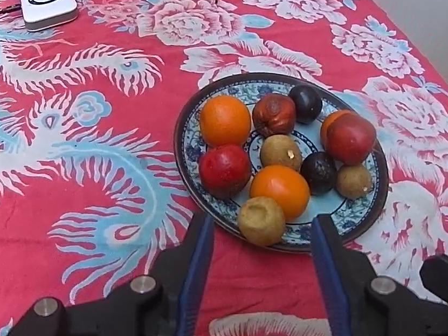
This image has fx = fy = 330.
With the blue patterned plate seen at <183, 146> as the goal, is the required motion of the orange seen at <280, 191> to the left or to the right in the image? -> left
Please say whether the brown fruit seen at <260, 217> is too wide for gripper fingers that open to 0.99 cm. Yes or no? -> Yes
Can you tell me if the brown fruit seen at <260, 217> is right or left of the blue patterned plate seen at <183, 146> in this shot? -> right
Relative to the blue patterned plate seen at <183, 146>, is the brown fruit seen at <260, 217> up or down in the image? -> down
